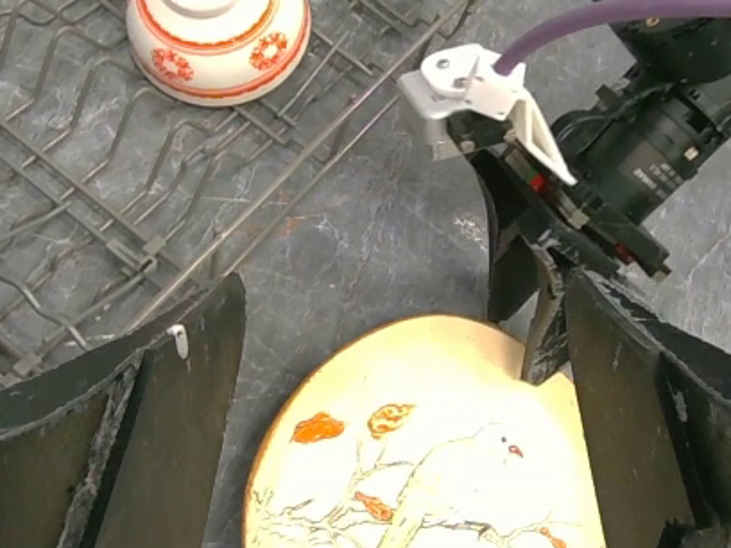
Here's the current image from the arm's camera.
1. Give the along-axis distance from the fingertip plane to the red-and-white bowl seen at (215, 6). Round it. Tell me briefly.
That'd be 10 inches.
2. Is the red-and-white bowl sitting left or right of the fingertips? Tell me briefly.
Hmm, left.
